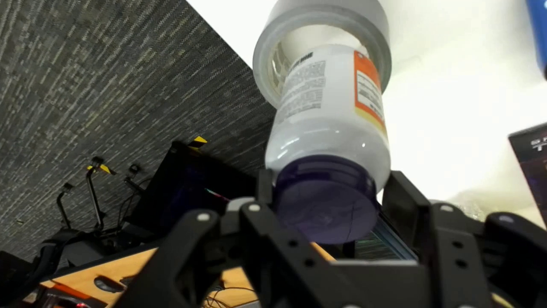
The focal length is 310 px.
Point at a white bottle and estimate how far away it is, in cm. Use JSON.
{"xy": [327, 151], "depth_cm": 14.4}
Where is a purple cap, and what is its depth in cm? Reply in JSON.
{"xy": [325, 203], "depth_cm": 13.9}
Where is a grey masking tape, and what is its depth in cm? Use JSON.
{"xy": [357, 16], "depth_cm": 20.1}
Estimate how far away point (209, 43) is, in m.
1.18
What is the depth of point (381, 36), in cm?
20.8
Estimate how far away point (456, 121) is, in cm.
30.0
